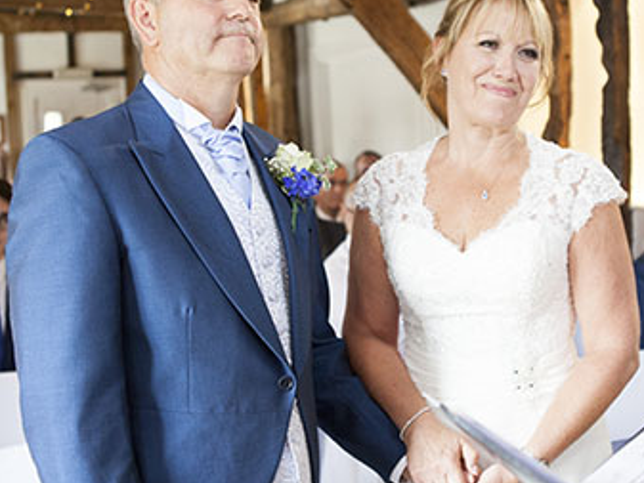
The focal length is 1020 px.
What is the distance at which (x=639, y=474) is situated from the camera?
1.26 metres

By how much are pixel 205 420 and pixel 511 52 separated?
965mm

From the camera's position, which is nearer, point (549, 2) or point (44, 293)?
point (44, 293)

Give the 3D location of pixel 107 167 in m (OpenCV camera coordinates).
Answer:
(-0.33, -0.12, 1.58)

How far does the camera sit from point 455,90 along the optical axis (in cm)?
212

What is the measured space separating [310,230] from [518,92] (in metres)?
0.53

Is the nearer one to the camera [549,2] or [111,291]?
[111,291]

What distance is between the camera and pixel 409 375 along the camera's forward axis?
7.03 feet

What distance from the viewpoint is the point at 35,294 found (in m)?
1.52

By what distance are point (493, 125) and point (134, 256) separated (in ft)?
2.83

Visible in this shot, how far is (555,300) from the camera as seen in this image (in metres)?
2.09

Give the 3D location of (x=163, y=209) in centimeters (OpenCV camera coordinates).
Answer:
(-25, -5, 161)

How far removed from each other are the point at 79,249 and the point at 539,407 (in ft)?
3.43

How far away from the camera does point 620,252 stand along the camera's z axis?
205cm

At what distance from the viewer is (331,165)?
1987 mm

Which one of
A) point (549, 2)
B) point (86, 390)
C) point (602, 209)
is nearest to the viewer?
point (86, 390)

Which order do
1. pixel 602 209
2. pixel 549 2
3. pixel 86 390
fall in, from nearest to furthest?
1. pixel 86 390
2. pixel 602 209
3. pixel 549 2

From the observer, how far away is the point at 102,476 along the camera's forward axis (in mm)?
1495

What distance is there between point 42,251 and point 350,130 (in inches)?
364

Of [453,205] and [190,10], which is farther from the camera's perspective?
[453,205]

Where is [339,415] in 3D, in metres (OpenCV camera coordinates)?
(0.04, 0.35, 2.06)

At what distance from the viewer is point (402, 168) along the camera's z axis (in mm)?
2261

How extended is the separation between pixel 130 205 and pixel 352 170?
9335 millimetres
